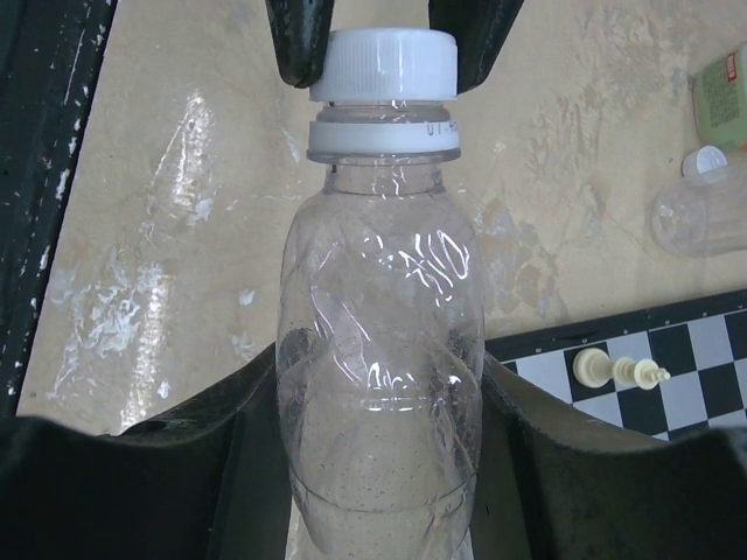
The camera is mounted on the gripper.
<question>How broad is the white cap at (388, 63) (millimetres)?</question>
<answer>12 mm.</answer>
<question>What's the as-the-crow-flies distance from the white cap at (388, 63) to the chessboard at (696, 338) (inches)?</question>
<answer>13.8 in.</answer>
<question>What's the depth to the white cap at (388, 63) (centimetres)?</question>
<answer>7.9 cm.</answer>
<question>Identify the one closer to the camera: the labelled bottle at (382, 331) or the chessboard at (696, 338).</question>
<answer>The labelled bottle.</answer>
